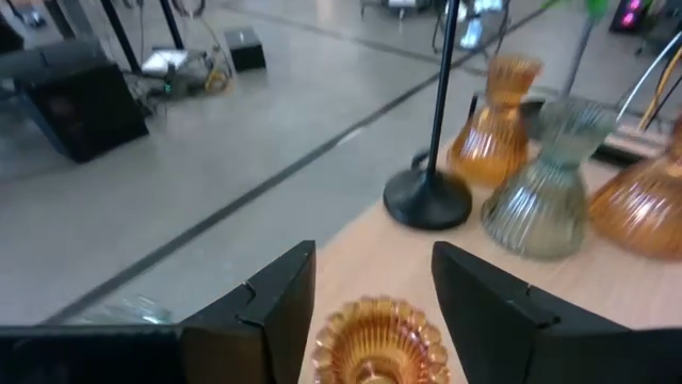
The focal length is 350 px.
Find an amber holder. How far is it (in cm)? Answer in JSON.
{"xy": [379, 347], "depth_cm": 10.6}
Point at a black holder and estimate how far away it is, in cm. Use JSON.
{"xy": [427, 196], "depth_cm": 25.4}
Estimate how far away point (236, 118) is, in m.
2.421
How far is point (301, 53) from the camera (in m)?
3.283
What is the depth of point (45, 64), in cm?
190.8
